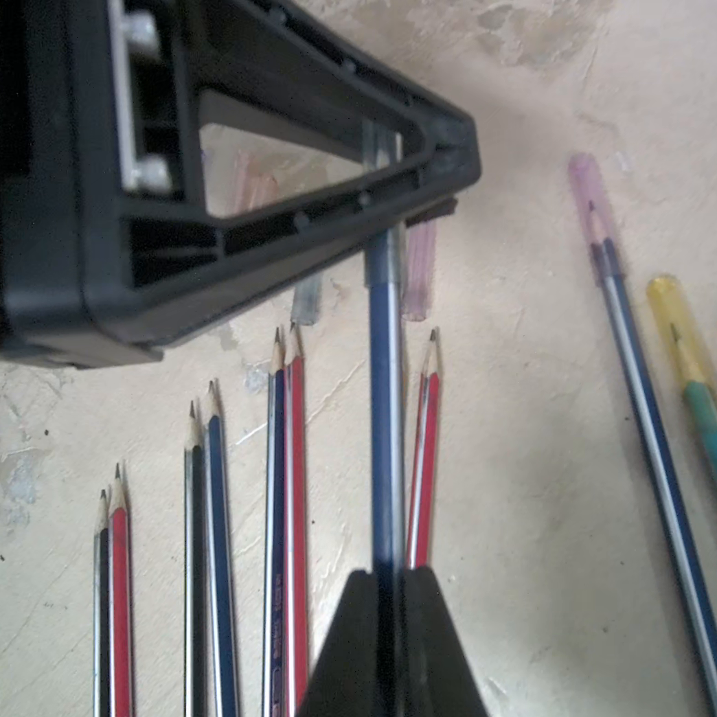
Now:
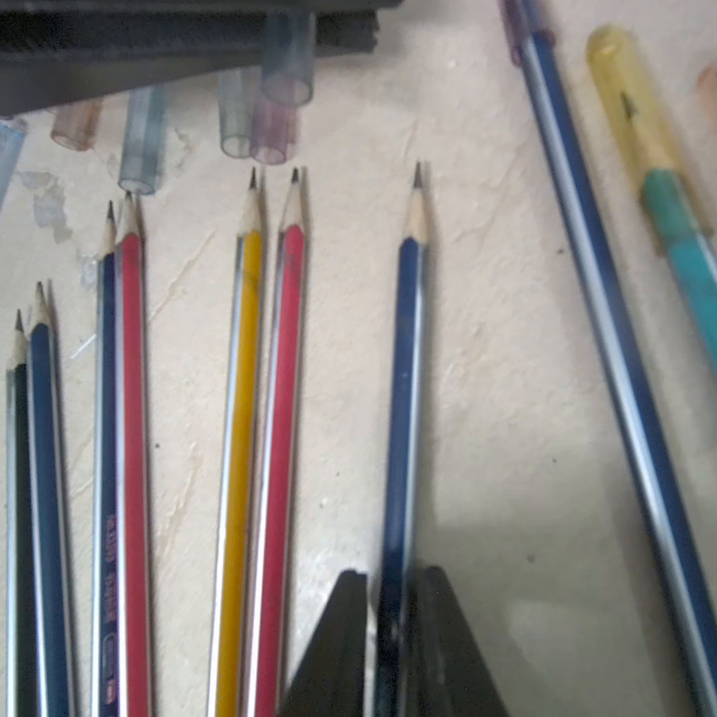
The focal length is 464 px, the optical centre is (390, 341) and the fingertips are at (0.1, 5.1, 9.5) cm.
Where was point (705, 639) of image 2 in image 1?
out of view
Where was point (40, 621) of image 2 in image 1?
[214, 653]
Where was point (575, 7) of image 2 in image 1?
[638, 251]
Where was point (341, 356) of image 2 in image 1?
[465, 471]
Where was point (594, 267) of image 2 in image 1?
[653, 435]
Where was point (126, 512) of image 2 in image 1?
[293, 573]
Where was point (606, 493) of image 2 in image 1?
[658, 589]
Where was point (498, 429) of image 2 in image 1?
[582, 538]
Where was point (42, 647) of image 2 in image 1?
[215, 675]
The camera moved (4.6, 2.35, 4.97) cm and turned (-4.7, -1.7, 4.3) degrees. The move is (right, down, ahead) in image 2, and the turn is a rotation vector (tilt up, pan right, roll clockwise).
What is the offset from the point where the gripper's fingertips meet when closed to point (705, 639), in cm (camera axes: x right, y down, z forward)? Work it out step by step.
In image 1: out of view, so can't triangulate
Estimated depth ≈ 7.9 cm
Right of the camera ≈ 5.4 cm
Down from the camera ≈ 4.7 cm
From the fingertips = (right, down, depth) − fingertips = (5.4, 4.7, 7.9) − (0.1, 5.1, 9.5) = (5.3, -0.4, -1.6) cm
Between the fingers? no
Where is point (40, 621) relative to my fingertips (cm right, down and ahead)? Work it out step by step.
In image 1: (214, 653)
Lens distortion: small
With the camera's turn undone = (214, 653) rotated by (4.7, 1.7, -4.3) degrees = (259, 609)
Disparity in x = 259 − 40 = 219 px
Pixels from centre = 259 − 390 = -131 px
Depth = (focal length × move right − pixels from centre × move ahead) ÷ disparity = (464 × 4.6 − (-131) × 4.97) ÷ 219 = (2134.4 − (-651.07)) ÷ 219 = 2785.47 ÷ 219 = 12.7 cm
Right of the camera ≈ -9.6 cm
Down from the camera ≈ 7.2 cm
From the fingertips = (right, down, depth) − fingertips = (-9.6, 7.2, 12.7) − (0.1, 5.1, 9.5) = (-9.7, 2.1, 3.2) cm
Between the fingers? no
